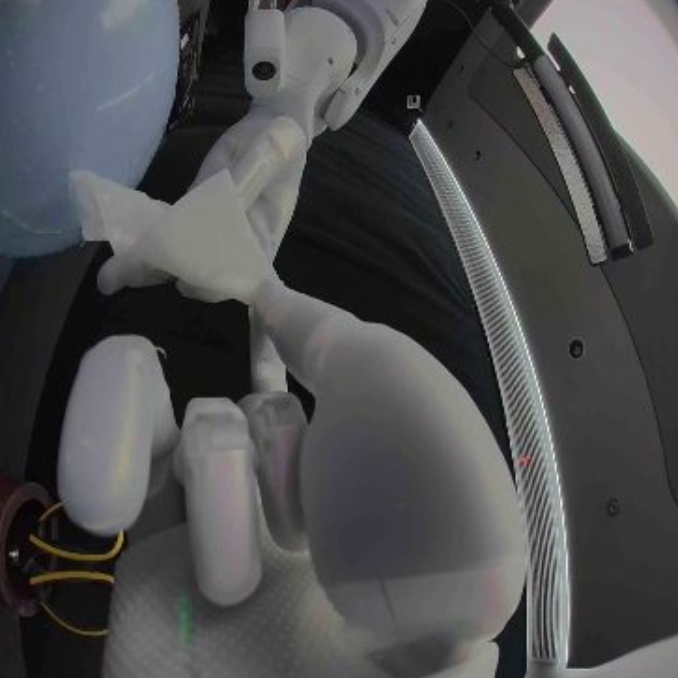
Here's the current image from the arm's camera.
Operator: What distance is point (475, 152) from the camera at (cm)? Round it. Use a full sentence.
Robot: Measured from the camera, point (475, 152) is 183 centimetres away.
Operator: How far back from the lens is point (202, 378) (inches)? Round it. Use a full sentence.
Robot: Point (202, 378) lies at roughly 23 inches from the camera.
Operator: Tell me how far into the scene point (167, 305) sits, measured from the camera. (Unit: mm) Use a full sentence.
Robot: Looking through the camera, point (167, 305) is about 608 millimetres away.
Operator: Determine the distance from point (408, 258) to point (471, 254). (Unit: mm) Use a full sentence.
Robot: The 3D distance between point (408, 258) and point (471, 254) comes to 683 millimetres.
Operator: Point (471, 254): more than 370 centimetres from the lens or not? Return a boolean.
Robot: false
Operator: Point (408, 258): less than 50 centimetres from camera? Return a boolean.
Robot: false
